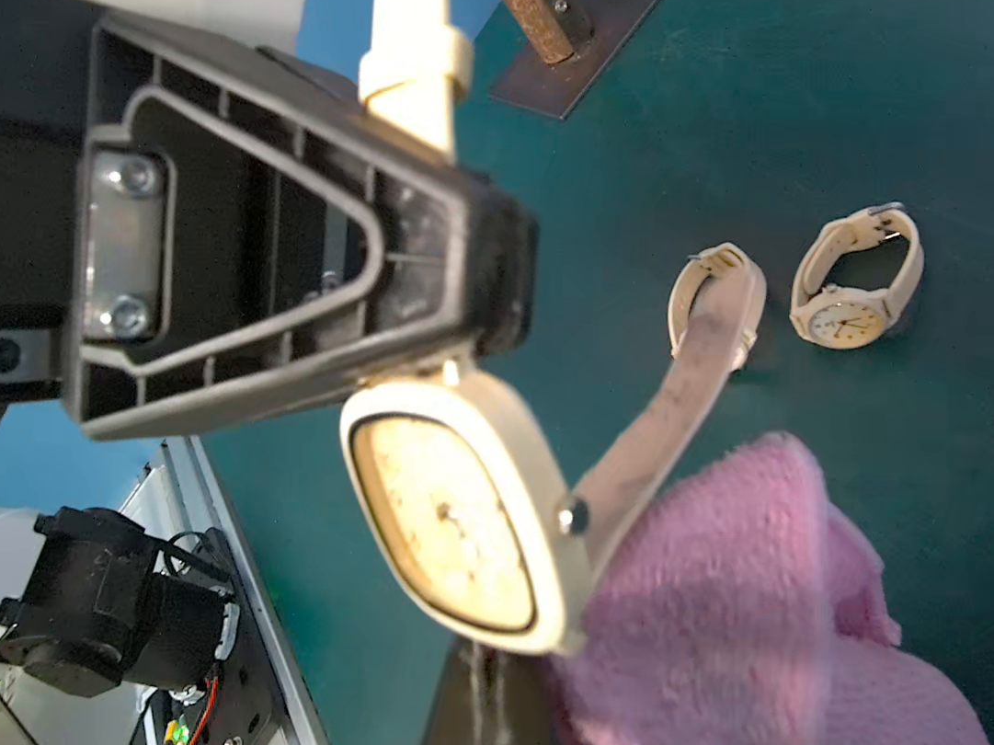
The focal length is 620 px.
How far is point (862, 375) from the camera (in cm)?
27.8
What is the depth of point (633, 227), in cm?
41.9
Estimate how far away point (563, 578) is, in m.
0.07
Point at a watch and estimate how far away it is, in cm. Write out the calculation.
Pixel: (839, 315)
Opposite edges: (826, 347), (890, 203)
Apparent size = √((890 − 826)² + (347 − 203)²) = 158 px
Physical size ≈ 7.4 cm
Depth = focal length × physical size ÷ apparent size = 620 × 7.4 ÷ 158 = 29.0 cm
